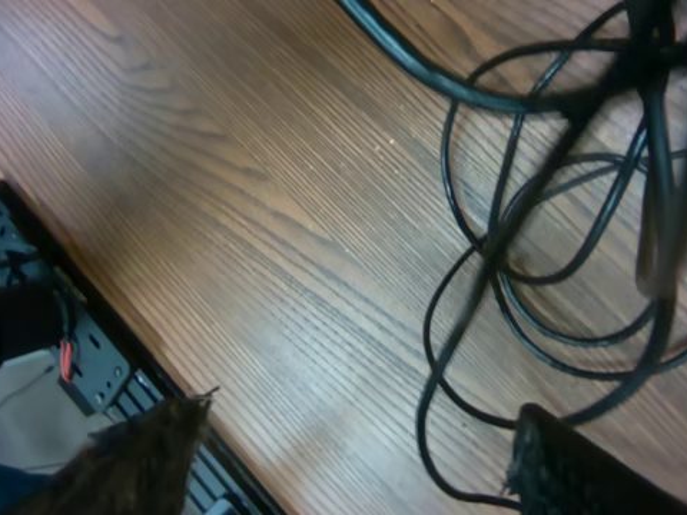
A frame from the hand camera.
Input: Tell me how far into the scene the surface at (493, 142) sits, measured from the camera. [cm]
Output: about 27.7 centimeters
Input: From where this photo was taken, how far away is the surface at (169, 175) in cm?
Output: about 38.8 centimeters
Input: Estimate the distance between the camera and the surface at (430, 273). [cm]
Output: about 30.6 centimeters
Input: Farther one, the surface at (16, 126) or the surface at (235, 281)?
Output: the surface at (16, 126)
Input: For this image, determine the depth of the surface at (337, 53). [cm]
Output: about 31.1 centimeters
